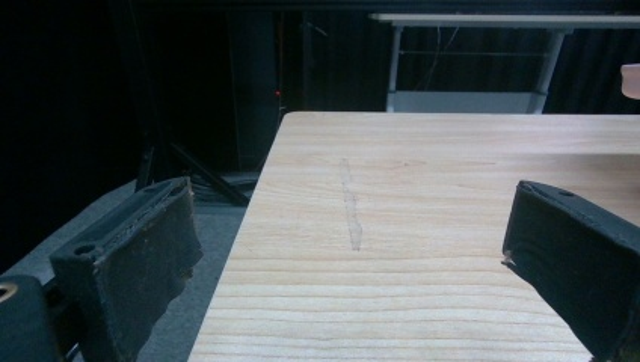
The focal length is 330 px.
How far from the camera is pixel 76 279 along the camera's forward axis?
5.6 cm
